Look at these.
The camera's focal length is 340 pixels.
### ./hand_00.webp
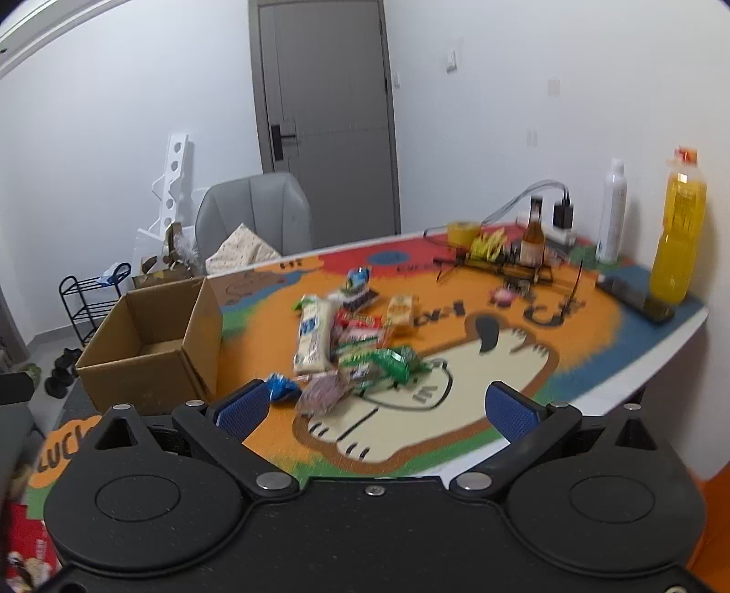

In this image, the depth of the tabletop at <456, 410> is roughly 349 mm.
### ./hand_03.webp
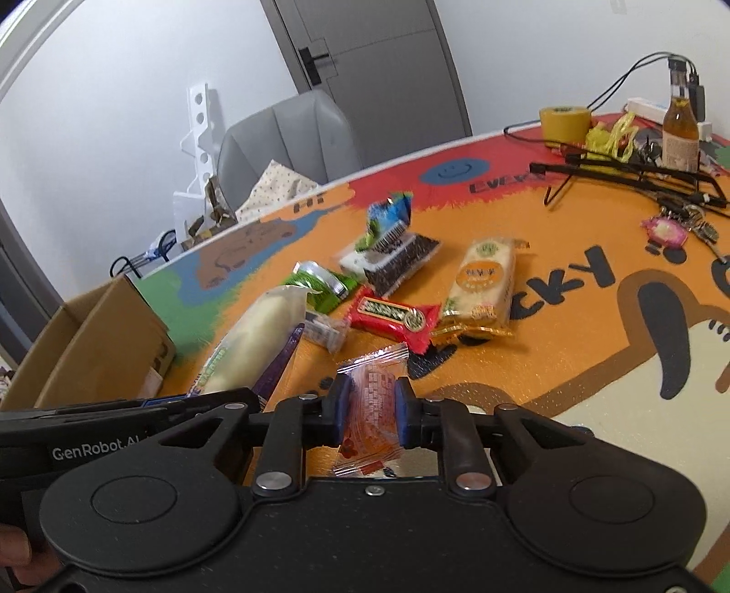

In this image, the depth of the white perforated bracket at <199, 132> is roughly 1567 mm.
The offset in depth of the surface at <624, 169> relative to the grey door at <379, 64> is -1288 mm.
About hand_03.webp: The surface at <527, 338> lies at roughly 196 mm from the camera.
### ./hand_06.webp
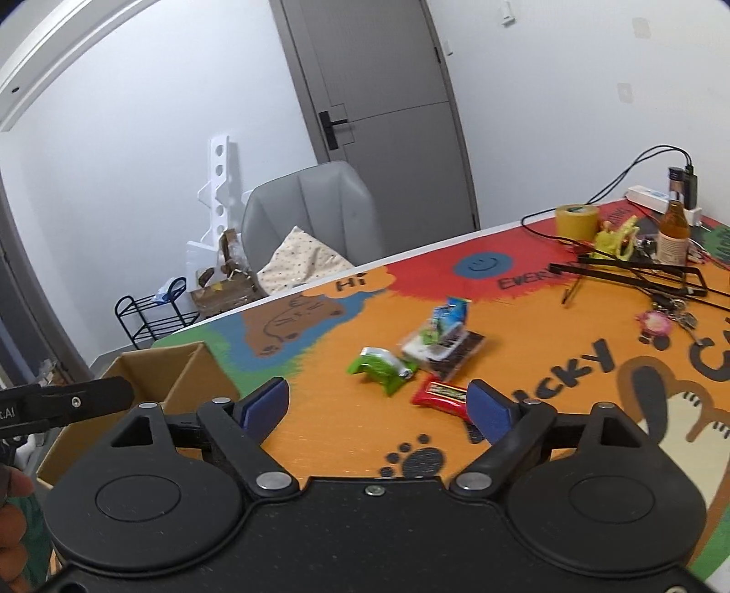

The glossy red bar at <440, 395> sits 292 mm from the camera.
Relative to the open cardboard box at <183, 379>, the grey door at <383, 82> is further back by 1430 mm.
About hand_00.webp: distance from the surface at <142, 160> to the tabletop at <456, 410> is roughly 2317 mm
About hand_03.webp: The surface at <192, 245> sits 1715 mm from the camera.
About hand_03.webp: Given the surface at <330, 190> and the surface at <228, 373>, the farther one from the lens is the surface at <330, 190>.
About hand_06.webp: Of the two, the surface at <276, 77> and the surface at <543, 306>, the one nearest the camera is the surface at <543, 306>.
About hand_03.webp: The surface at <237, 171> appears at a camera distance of 1006 mm.
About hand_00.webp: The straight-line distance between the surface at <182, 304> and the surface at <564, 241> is 867 mm.
